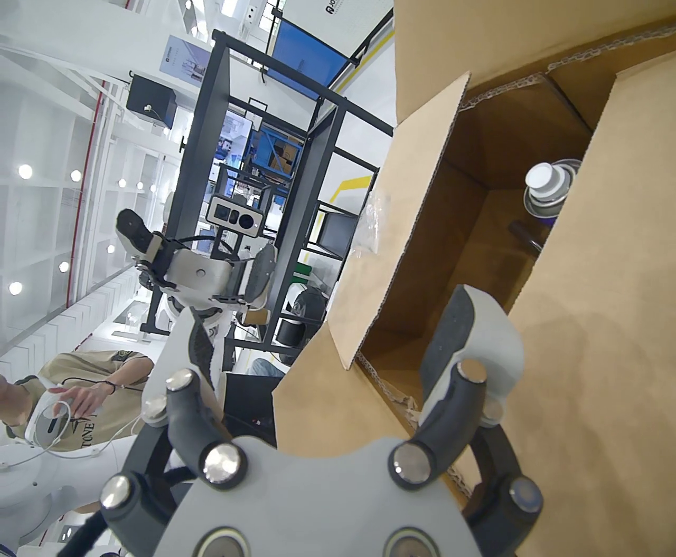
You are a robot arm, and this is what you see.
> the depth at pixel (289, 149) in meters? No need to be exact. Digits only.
3.18
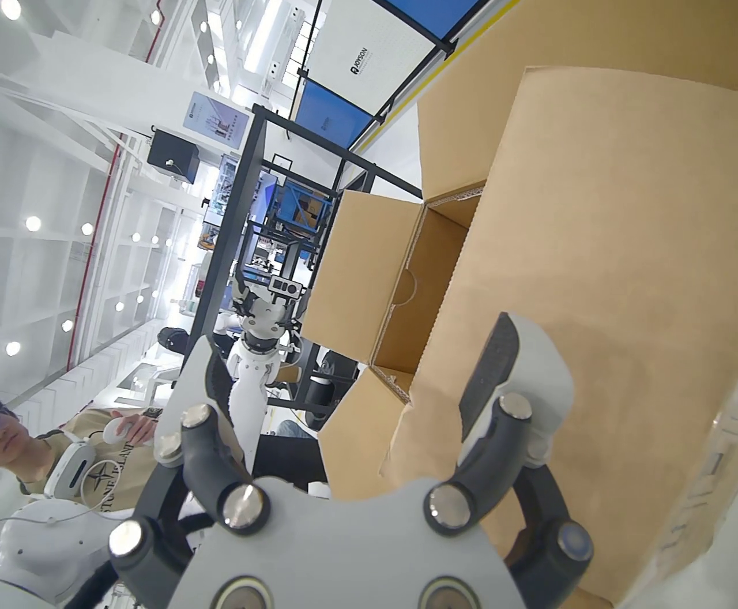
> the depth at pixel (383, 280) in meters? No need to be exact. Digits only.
0.38
